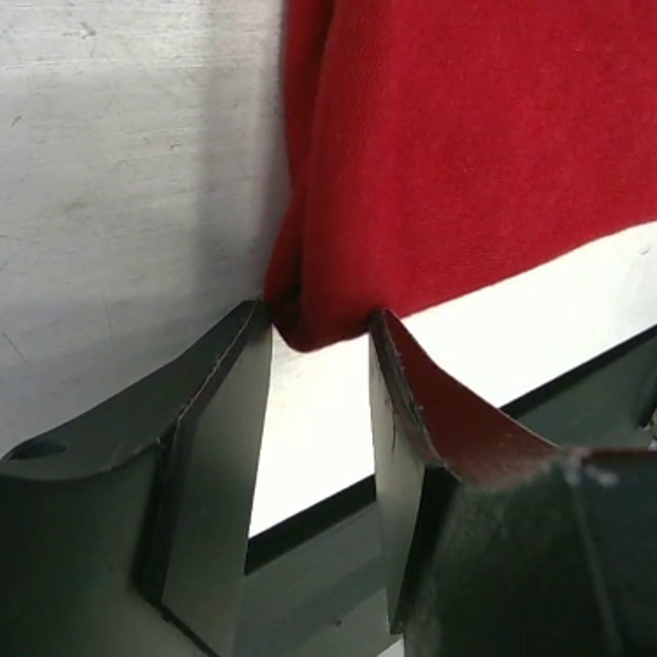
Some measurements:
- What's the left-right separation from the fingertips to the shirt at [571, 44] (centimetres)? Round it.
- 6 cm right
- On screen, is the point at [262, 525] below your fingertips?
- yes
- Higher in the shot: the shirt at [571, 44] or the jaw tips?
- the shirt at [571, 44]
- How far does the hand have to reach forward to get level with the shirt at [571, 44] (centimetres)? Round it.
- 6 cm
